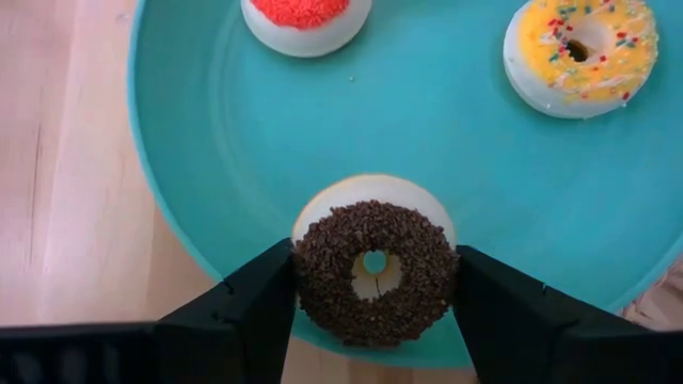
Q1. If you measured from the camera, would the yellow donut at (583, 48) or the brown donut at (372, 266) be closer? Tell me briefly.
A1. The brown donut, I think.

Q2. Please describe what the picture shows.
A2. A black gripper is positioned around a donut with dark brown sprinkles over a teal plate, which also holds a yellow-topped donut and a red-topped item, on a light wooden surface.

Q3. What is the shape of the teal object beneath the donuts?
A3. The teal object has a rounded shape.

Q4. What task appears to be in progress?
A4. Picking up or placing a donut

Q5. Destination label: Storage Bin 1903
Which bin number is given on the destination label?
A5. The destination label gives bin number 1903.

